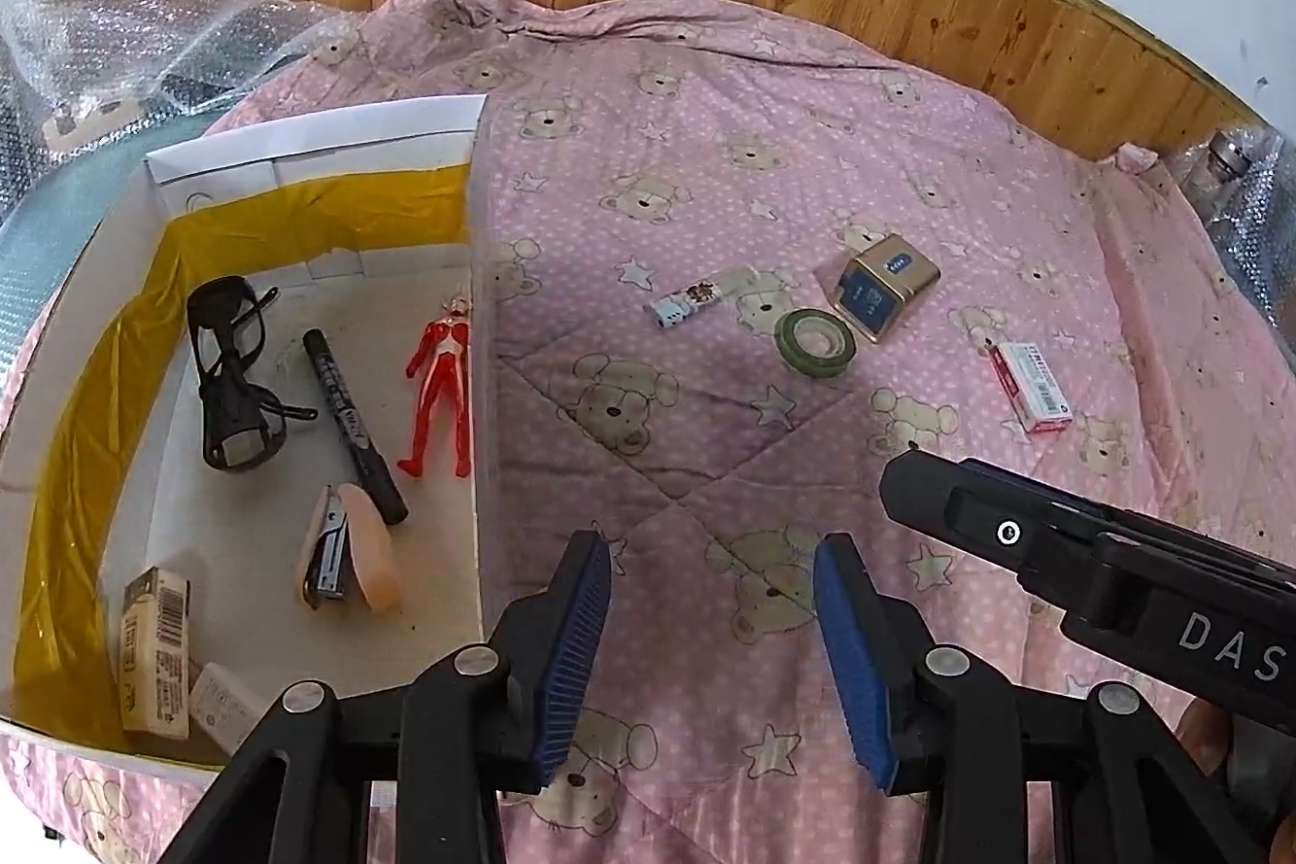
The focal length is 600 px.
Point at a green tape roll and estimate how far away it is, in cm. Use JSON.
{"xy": [815, 341], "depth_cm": 37.6}
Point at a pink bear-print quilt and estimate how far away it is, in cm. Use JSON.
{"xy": [707, 846], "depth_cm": 19.7}
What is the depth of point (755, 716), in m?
0.235
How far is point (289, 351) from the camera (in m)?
0.292
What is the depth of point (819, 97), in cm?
57.3
